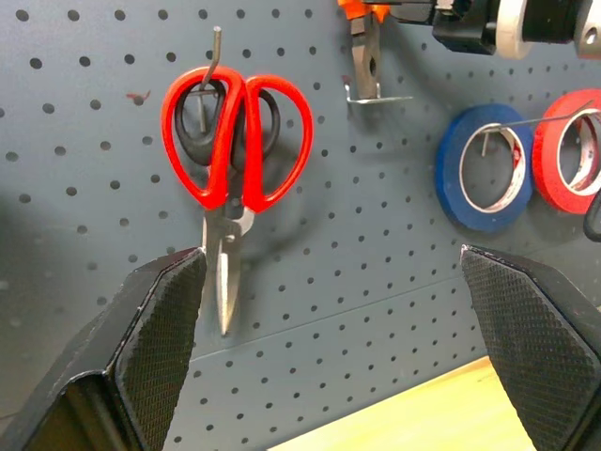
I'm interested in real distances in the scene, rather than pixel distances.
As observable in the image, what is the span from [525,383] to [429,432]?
10.93 inches

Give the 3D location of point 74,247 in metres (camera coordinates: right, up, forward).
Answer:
(-0.140, -0.012, 0.233)

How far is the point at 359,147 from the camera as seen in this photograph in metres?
0.29

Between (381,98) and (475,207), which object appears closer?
(381,98)

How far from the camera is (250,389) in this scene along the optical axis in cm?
30.2

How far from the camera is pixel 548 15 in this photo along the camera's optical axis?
178 millimetres

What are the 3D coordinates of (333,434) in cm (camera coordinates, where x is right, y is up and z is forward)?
(3.2, -17.9, 32.0)

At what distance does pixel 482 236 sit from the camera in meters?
0.36

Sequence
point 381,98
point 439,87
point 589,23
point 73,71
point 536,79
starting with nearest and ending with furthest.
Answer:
point 589,23
point 73,71
point 381,98
point 439,87
point 536,79

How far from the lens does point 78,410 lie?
0.185 ft

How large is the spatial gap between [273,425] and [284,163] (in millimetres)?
222

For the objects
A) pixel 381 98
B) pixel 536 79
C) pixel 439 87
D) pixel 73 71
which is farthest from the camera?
pixel 536 79

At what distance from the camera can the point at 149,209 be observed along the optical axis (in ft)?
0.80

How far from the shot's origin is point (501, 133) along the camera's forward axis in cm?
32.9

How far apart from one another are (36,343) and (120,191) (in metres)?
0.11

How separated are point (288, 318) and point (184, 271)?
0.23 meters

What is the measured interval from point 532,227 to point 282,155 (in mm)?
289

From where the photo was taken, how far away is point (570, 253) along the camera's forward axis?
16.41 inches

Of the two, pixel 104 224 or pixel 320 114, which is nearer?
pixel 104 224

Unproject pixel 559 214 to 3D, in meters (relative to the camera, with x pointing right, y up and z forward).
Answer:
(0.284, 0.015, 0.395)

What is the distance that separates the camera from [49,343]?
0.24 m

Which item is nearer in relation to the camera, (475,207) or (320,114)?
(320,114)

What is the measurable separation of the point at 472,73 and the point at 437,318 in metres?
0.23
